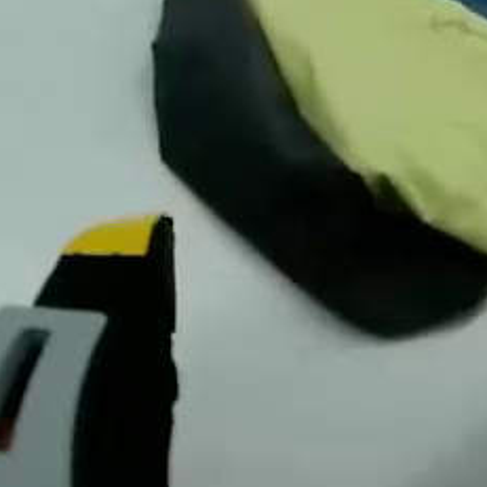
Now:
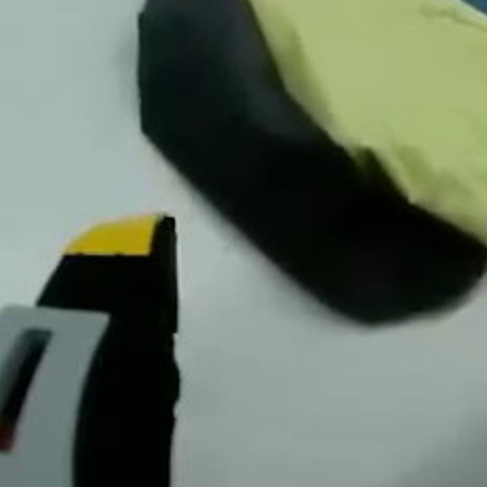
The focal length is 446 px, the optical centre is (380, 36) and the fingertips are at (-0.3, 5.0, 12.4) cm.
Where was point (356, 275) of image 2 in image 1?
[369, 291]
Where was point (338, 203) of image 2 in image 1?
[352, 223]
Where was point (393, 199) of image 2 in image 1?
[407, 219]
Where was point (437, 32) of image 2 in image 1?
[445, 44]
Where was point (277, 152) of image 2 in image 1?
[293, 178]
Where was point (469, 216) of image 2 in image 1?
[482, 232]
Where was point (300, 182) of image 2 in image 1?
[316, 206]
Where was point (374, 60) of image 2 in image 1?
[385, 78]
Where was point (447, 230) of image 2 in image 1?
[461, 247]
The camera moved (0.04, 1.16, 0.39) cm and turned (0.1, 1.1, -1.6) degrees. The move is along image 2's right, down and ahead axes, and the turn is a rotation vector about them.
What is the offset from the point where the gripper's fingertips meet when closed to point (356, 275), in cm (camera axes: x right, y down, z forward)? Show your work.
In image 1: (369, 291)
Lens distortion: too large to triangulate
Estimated depth ≈ 16.7 cm
Right of the camera ≈ -1.0 cm
Down from the camera ≈ 10.0 cm
Offset = (right, down, depth) − fingertips = (-1.0, 10.0, 16.7) − (-0.3, 5.0, 12.4) = (-0.7, 5.0, 4.3) cm
Between the fingers? no
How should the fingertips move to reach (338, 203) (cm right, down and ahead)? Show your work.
In image 1: (352, 223)
Lens distortion: too large to triangulate
Estimated depth ≈ 17.1 cm
Right of the camera ≈ -1.7 cm
Down from the camera ≈ 6.8 cm
Offset = (right, down, depth) − fingertips = (-1.7, 6.8, 17.1) − (-0.3, 5.0, 12.4) = (-1.4, 1.8, 4.7) cm
Between the fingers? no
